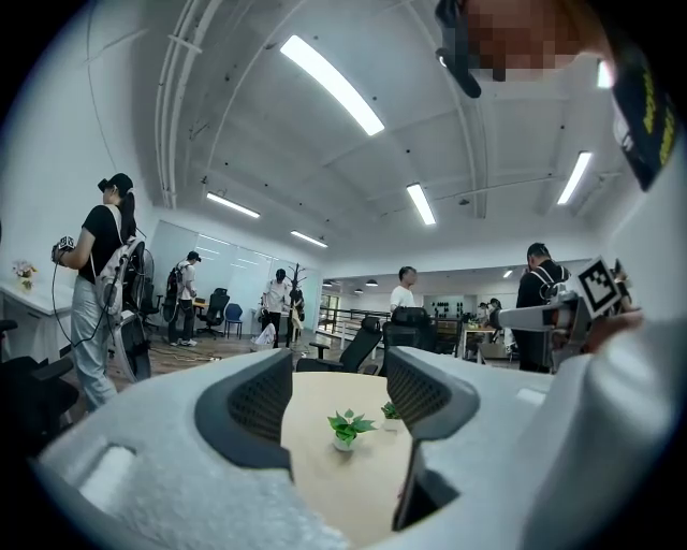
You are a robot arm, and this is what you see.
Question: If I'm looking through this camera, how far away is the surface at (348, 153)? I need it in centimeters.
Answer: about 251.2 centimeters

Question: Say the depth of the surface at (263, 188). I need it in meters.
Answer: about 3.490 meters

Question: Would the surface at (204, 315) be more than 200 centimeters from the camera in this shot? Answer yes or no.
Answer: yes

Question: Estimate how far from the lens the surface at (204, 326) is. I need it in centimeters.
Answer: about 294.1 centimeters

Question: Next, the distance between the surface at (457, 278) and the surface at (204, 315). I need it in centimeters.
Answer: about 624.4 centimeters

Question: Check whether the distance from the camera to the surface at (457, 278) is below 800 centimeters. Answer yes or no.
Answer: yes

